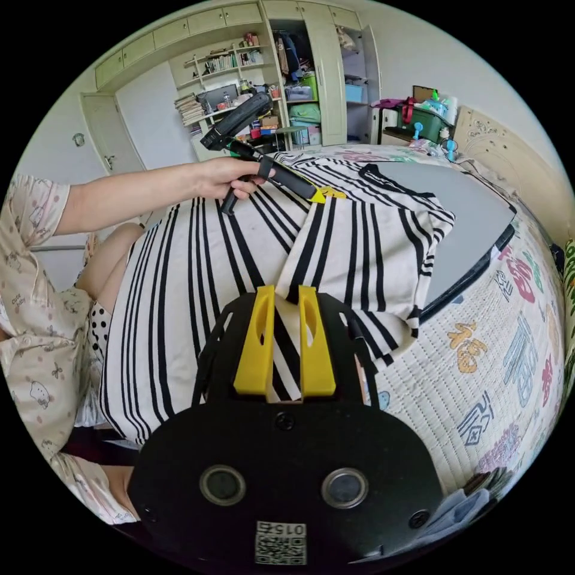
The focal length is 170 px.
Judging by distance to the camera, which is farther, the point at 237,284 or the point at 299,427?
the point at 237,284

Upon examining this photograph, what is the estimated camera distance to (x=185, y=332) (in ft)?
0.835

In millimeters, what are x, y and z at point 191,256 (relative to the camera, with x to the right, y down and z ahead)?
(-234, -86, 365)

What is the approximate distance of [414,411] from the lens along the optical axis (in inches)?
6.33

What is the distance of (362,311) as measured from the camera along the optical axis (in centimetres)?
22.9

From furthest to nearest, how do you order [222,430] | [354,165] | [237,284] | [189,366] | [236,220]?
[354,165] > [236,220] > [237,284] > [189,366] > [222,430]

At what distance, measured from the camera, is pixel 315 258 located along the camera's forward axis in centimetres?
29.5

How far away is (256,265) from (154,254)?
1.202ft

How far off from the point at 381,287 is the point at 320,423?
0.246m

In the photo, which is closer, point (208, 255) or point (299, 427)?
point (299, 427)

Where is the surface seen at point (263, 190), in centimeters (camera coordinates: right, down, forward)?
(-8.1, -34.0, 50.3)

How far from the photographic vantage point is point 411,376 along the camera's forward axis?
0.189m

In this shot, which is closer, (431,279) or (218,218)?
(431,279)

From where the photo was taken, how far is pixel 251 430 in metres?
0.042

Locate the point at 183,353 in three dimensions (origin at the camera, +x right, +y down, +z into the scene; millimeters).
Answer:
(-171, 100, 235)

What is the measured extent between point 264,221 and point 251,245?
87 millimetres

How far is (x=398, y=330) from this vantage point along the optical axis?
204mm

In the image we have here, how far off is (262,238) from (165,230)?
1.360 ft

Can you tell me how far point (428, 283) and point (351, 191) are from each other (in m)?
0.343

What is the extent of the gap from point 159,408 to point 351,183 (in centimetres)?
72.7

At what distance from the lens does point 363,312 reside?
227 mm

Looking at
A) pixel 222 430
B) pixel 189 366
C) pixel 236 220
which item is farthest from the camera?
pixel 236 220

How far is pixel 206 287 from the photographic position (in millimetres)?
301
